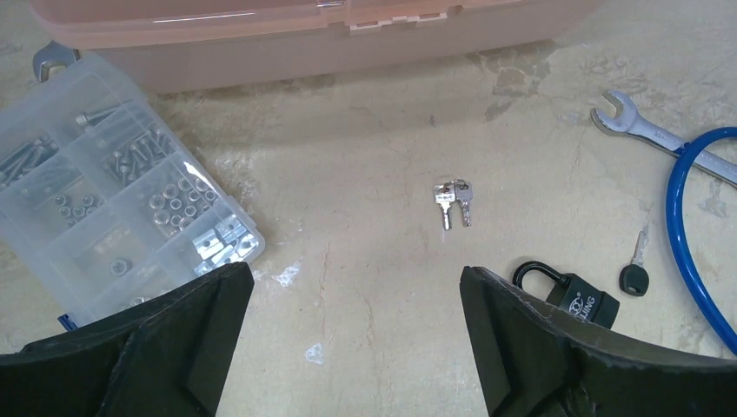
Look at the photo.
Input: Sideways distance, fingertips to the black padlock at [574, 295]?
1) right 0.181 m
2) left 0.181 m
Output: 1
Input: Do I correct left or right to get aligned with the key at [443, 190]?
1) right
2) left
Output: 1
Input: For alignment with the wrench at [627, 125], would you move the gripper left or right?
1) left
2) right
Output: 2
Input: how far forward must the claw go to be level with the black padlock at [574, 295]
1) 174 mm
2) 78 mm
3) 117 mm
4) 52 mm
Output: 2
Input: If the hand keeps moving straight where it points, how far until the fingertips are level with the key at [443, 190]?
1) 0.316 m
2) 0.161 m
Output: 2
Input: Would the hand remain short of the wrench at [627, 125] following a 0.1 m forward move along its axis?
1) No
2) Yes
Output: 2
